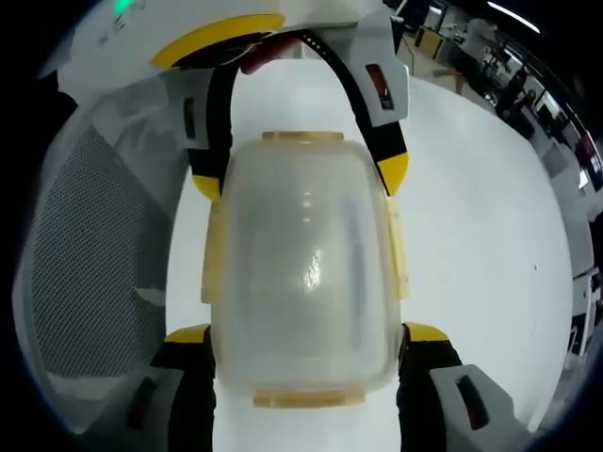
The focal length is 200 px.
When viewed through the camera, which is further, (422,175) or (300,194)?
(422,175)

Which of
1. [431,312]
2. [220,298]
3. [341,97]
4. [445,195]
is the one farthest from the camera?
[341,97]

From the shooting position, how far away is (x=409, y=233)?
19.4 cm

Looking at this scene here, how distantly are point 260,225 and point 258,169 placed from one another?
0.05 metres

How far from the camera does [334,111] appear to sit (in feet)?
0.83

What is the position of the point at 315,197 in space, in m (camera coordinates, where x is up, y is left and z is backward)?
(0.027, -0.009, -0.154)

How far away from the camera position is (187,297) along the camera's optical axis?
16.6 cm

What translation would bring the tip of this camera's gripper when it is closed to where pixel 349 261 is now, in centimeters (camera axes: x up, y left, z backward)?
(3.5, -2.1, -1.1)

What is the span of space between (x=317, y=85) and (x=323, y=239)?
0.30m

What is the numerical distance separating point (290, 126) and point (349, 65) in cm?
19.5

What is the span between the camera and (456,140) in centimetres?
25.9

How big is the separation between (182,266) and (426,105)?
48.8 centimetres

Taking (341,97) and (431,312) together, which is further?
(341,97)

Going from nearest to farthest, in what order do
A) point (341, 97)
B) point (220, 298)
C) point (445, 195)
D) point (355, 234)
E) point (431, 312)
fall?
point (220, 298), point (355, 234), point (431, 312), point (445, 195), point (341, 97)

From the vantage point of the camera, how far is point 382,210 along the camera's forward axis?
146 millimetres

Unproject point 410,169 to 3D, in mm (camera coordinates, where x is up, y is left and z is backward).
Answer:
(80, -137, -223)

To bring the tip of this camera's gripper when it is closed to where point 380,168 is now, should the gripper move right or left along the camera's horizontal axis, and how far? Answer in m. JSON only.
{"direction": "right", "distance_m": 0.035}

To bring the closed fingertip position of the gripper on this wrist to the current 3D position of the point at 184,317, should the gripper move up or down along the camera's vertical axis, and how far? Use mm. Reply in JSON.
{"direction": "down", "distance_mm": 30}

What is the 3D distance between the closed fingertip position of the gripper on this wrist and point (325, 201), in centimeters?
8.3

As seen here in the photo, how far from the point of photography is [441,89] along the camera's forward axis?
1.115 ft

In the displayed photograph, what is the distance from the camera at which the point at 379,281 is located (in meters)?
0.13

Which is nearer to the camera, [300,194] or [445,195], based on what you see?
[300,194]

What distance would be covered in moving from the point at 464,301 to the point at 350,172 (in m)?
0.20

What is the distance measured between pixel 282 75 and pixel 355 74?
0.33 meters

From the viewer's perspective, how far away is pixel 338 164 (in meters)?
0.16

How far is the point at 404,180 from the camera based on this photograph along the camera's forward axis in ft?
0.71

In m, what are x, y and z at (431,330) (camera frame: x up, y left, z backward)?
(-0.053, -0.068, -0.082)
